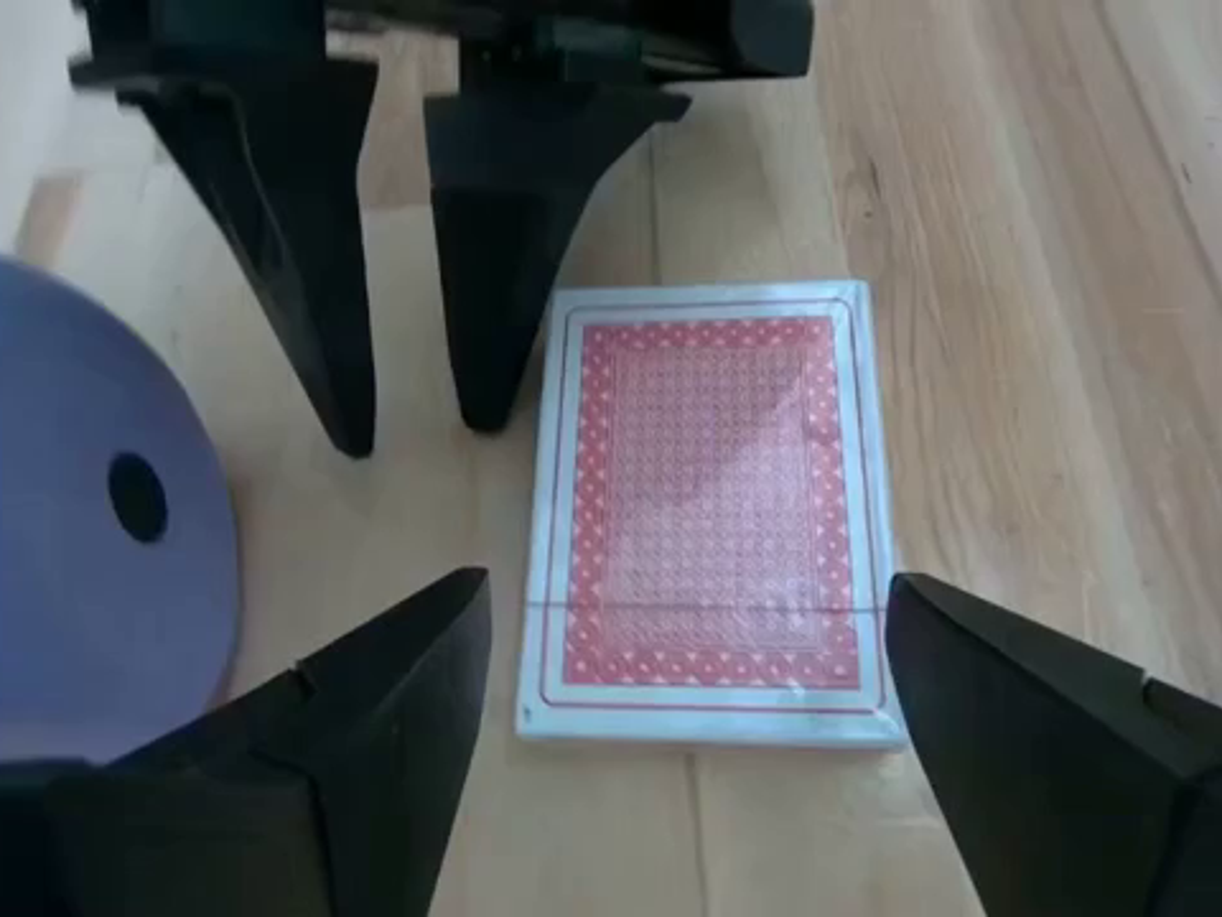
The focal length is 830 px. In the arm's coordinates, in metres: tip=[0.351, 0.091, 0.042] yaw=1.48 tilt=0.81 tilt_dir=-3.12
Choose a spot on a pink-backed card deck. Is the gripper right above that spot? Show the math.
Pink-backed card deck: at (711, 485)
Spot straight below the gripper: (702, 674)
Error right in the image ~ 0.004 m
Error up in the image ~ 0.038 m
Image right, in the arm's axes = (cos(yaw), sin(yaw)) = (cos(1.48), sin(1.48)) = (0.091, 0.996)
Image up, in the arm's axes = (-sin(yaw), cos(yaw)) = (-0.996, 0.091)
Move = error right * image right + error up * image up = 0.004 * (0.091, 0.996) + 0.038 * (-0.996, 0.091) = (-0.037, 0.007) m
New position = tip + move = (0.351, 0.091) + (-0.037, 0.007) = (0.314, 0.098) m
Distance to move = sqrt((-0.037)**2 + 0.007**2) = 0.038 m
Lined up (within 0.02 m)? 0.038 >= 0.02, so no
